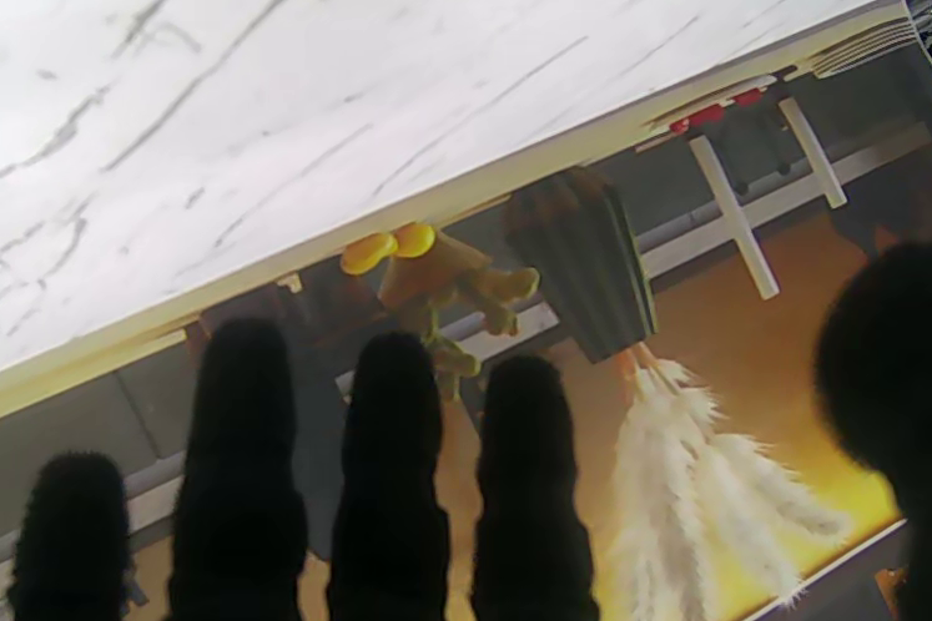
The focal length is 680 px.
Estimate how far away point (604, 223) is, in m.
0.69
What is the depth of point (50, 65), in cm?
15.1
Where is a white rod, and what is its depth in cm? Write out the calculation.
Pixel: (710, 163)
Opposite edges: (698, 138), (772, 295)
Size in the image = sqrt((772 - 698)**2 + (295 - 138)**2) = 174 px
Actual size ~ 18.6 cm
Distance = focal length * actual size / size in the image = 680 * 18.6 / 174 = 72.7 cm
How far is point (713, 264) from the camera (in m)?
0.71
